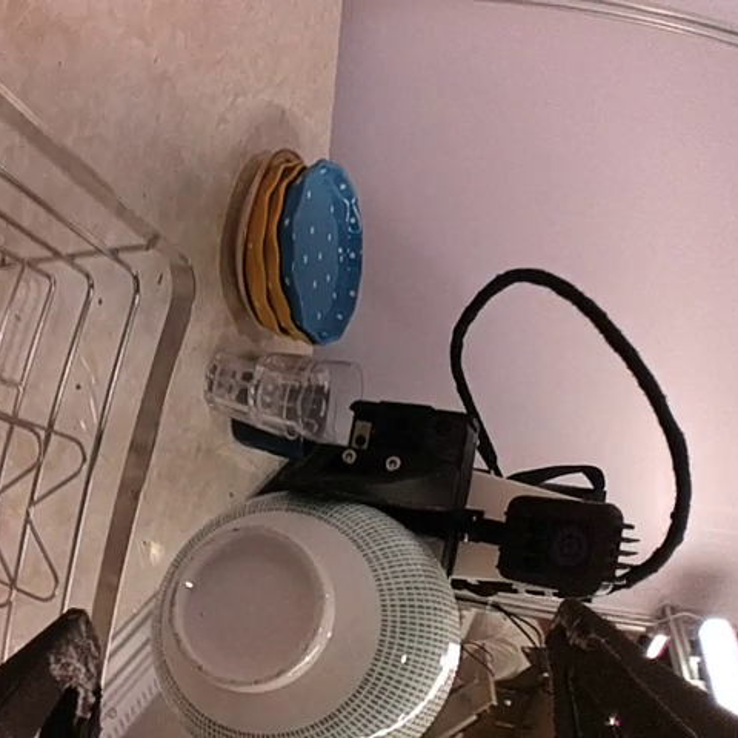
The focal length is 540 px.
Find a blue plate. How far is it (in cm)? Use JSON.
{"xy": [319, 229], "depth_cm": 56.9}
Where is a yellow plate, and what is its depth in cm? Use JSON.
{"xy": [271, 246], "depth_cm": 48.8}
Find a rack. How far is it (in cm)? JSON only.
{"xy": [0, 299], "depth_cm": 27.1}
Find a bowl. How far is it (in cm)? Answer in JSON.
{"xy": [308, 621], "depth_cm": 13.9}
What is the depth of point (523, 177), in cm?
72.8
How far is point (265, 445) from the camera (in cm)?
59.7
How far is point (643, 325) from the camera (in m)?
0.72
